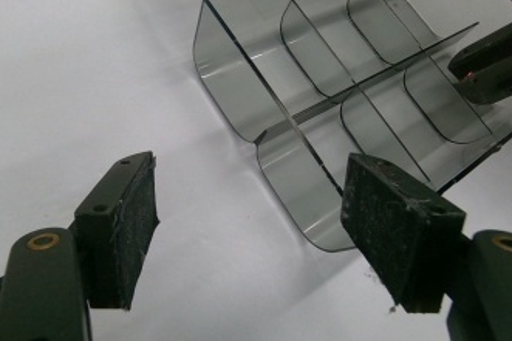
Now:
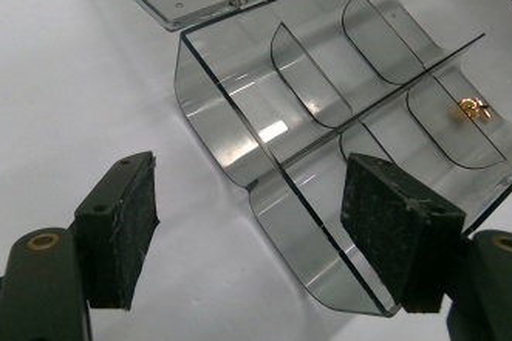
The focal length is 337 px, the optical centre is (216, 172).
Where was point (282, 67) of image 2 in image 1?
[289, 42]
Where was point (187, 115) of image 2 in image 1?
[204, 77]
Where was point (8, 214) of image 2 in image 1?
[39, 153]
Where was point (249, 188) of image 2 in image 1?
[257, 142]
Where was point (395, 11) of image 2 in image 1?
[396, 1]
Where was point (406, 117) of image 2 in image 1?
[403, 95]
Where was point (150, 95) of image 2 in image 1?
[169, 59]
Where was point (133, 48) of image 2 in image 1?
[155, 18]
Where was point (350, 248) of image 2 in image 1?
hidden
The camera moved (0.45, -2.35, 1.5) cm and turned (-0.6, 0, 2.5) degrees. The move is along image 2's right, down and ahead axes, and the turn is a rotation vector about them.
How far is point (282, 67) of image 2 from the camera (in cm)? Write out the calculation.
In image 1: (289, 42)
Lens distortion: small
Corrected for the turn = (289, 42) rotated by (0.6, 0, -2.5) degrees = (283, 35)
Disparity in y = 35 − 67 = -32 px
Pixels from centre = 35 − 172 = -137 px
Depth = (focal length × move down − pixels from centre × move ahead) / disparity = (337 × (-2.35) − (-137) × 1.5) / (-32) = (-791.95 − (-205.5)) / (-32) = -586.45 / (-32) = 18.3 cm
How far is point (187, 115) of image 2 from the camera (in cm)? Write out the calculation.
In image 1: (204, 77)
Lens distortion: small
Corrected for the turn = (204, 77) rotated by (0.6, 0, -2.5) degrees = (200, 74)
Disparity in y = 74 − 115 = -41 px
Pixels from centre = 74 − 172 = -98 px
Depth = (focal length × move down − pixels from centre × move ahead) / disparity = (337 × (-2.35) − (-98) × 1.5) / (-41) = (-791.95 − (-147)) / (-41) = -644.95 / (-41) = 15.7 cm
